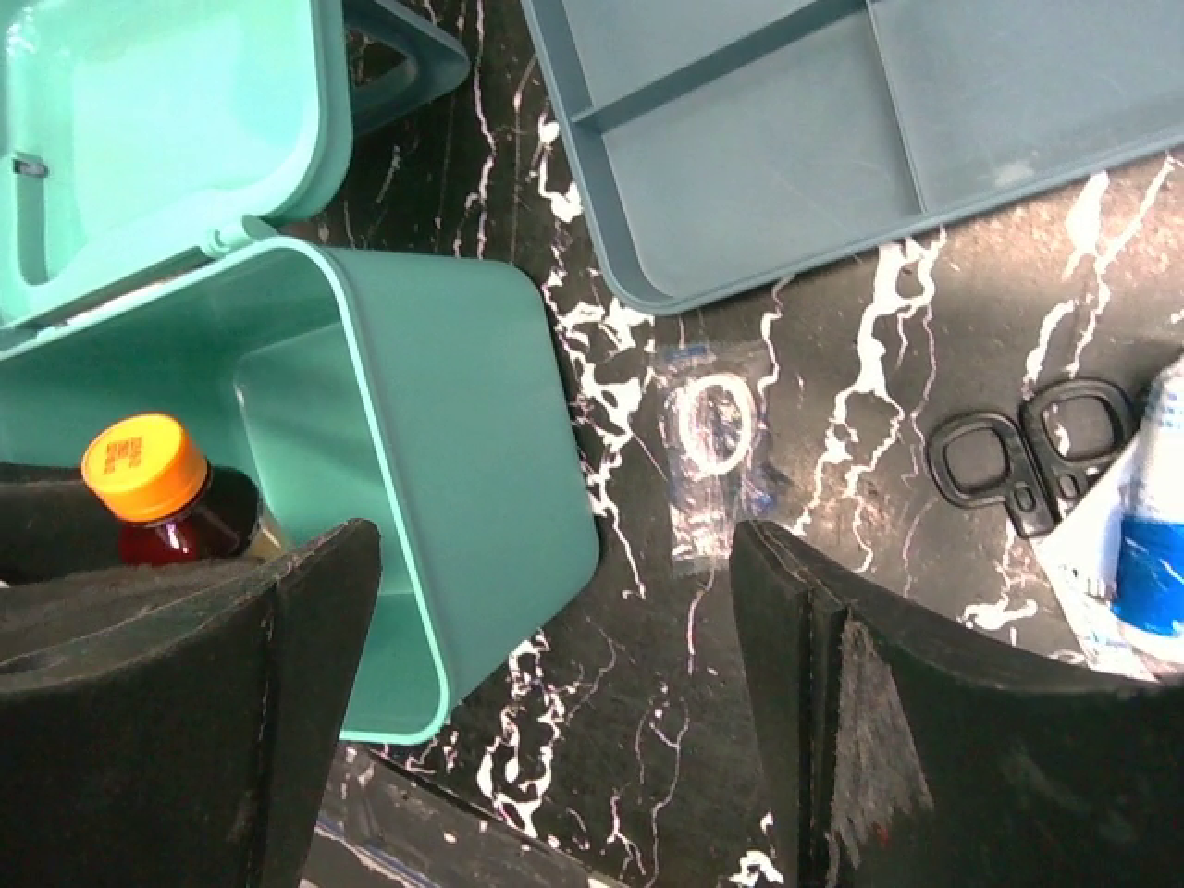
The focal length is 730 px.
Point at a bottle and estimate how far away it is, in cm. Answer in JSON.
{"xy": [182, 507], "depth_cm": 21.4}
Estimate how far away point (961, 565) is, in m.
0.263
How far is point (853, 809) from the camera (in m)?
0.083
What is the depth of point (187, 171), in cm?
26.6
